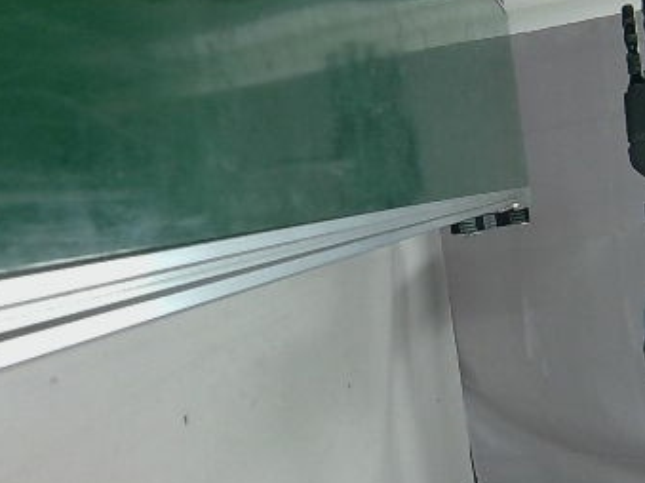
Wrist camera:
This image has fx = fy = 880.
Of the two, the spot at (314, 213) and the spot at (248, 413), the farther is the spot at (248, 413).
In this photo, of the spot at (512, 415) and the spot at (124, 143), the more distant one is the spot at (512, 415).
Of the spot at (516, 385) and the spot at (99, 417), the one with the larger depth is the spot at (516, 385).
The spot at (111, 84) appears at a camera distance of 9.2 inches.
distance from the spot at (124, 143) to the spot at (314, 213) is roughly 5.8 inches
